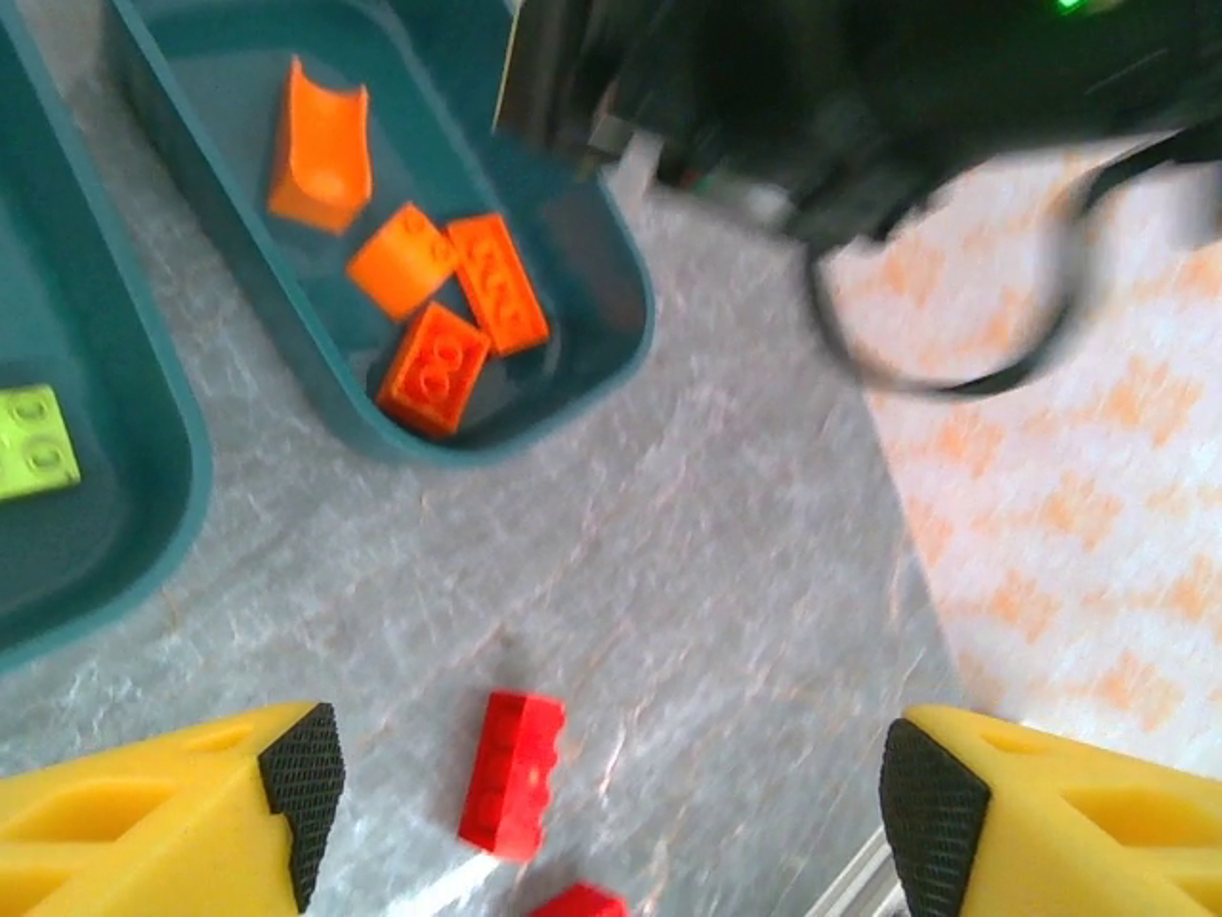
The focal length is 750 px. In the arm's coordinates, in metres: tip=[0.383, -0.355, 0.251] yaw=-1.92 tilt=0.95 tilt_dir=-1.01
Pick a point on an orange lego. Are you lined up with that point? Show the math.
Orange lego: at (319, 172)
Spot straight below the gripper: (202, 683)
Error right in the image ≈ 0.015 m
Error up in the image ≈ 0.197 m
Image right, in the arm's axes = (cos(yaw), sin(yaw)) = (cos(-1.92), sin(-1.92)) = (-0.342, -0.940)
Image up, in the arm's axes = (-sin(yaw), cos(yaw)) = (0.940, -0.342)
Move = error right × image right + error up × image up = 0.015 × (-0.342, -0.940) + 0.197 × (0.940, -0.342) = (0.180, -0.081) m
Goal = tip + move = (0.383, -0.355) + (0.180, -0.081) = (0.563, -0.436) m
Distance to move = √(0.180² + (-0.081)²) = 0.197 m
Lined up (within 0.02 m)? 0.197 ≥ 0.02, so no
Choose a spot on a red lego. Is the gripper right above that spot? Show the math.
Red lego: at (516, 759)
Spot straight below the gripper: (202, 683)
Error right in the image ≈ 0.114 m
Error up in the image ≈ -0.034 m
Image right, in the arm's axes = (cos(yaw), sin(yaw)) = (cos(-1.92), sin(-1.92)) = (-0.342, -0.940)
Image up, in the arm's axes = (-sin(yaw), cos(yaw)) = (0.940, -0.342)
Move = error right × image right + error up × image up = 0.114 × (-0.342, -0.940) + (-0.034) × (0.940, -0.342) = (-0.071, -0.096) m
Goal = tip + move = (0.383, -0.355) + (-0.071, -0.096) = (0.312, -0.451) m
Distance to move = √((-0.071)² + (-0.096)²) = 0.119 m
Lined up (within 0.02 m)? 0.119 ≥ 0.02, so no
